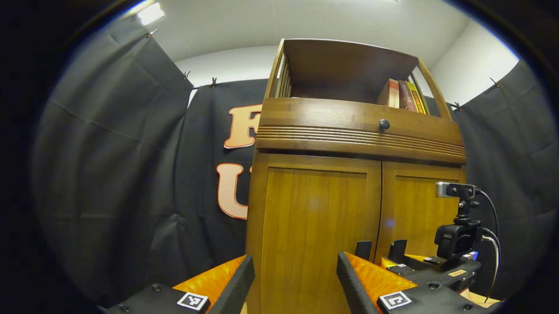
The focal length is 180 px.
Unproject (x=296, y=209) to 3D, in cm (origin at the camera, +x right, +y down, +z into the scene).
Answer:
(3.4, 12.0, 34.1)

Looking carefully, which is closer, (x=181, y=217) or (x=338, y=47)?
(x=338, y=47)

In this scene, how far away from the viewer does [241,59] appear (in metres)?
1.396

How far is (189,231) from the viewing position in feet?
2.789

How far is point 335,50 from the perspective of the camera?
598 millimetres

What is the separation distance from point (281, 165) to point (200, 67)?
1.777 metres

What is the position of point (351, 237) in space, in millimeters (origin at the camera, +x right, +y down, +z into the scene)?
(147, 186, 305)

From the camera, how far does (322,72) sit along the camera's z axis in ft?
2.481

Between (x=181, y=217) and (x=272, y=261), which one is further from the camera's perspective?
(x=181, y=217)

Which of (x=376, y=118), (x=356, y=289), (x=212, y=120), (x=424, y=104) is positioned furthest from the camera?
(x=212, y=120)

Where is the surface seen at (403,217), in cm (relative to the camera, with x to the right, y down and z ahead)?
(27.3, 14.6, 29.9)

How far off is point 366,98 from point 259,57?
3.530ft

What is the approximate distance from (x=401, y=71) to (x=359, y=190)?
2.353ft

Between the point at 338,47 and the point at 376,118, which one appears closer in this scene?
the point at 376,118

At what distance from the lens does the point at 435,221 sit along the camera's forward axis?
278 mm

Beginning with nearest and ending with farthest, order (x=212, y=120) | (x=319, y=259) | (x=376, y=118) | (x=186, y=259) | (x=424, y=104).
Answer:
1. (x=319, y=259)
2. (x=376, y=118)
3. (x=424, y=104)
4. (x=186, y=259)
5. (x=212, y=120)

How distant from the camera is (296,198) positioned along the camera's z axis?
1.142 ft

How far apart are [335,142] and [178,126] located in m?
1.020

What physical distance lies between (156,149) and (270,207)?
82.1 cm

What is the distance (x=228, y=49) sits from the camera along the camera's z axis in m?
1.676

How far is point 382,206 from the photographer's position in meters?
0.316

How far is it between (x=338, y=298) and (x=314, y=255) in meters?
0.150

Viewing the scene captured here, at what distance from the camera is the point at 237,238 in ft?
2.900
